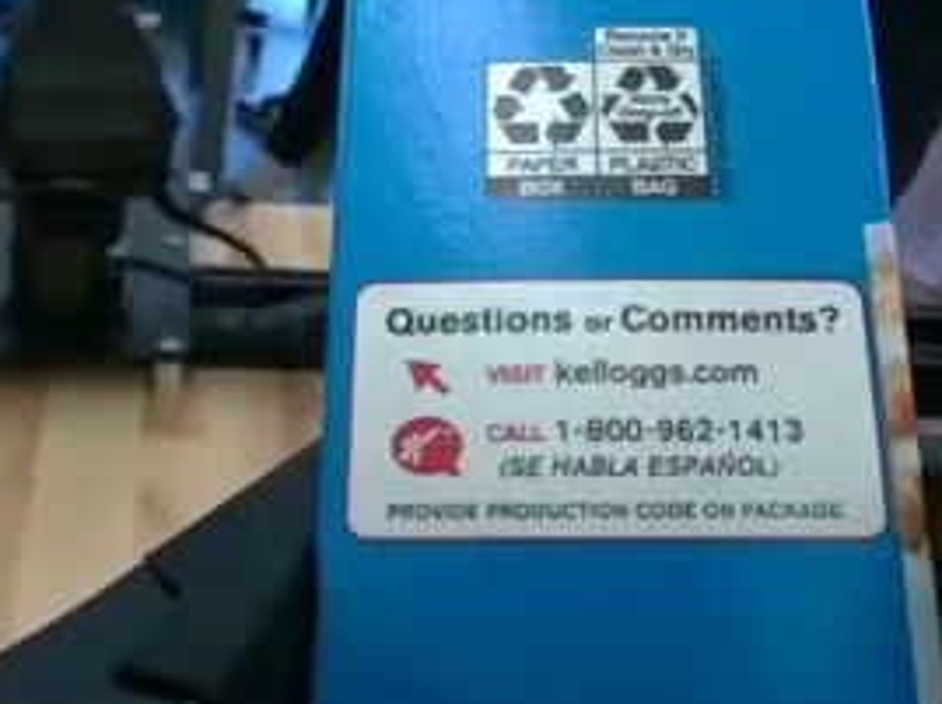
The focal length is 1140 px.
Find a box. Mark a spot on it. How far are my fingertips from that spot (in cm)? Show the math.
Where the fingertips would meet: pixel (586, 475), depth ≈ 11.0 cm
Box: pixel (628, 656), depth ≈ 7.4 cm
Forward = object depth - fingertip depth = 7.4 - 11.0 = -3.6 cm
Right of the fingertips ≈ 0.0 cm
Down from the fingertips ≈ 0.6 cm
Distance = √(forward² + right² + down²) = √((-3.6)² + 0.0² + 0.6²) = 3.6 cm
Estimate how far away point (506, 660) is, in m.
0.075
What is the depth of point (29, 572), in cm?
46.2
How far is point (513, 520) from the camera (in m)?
0.077
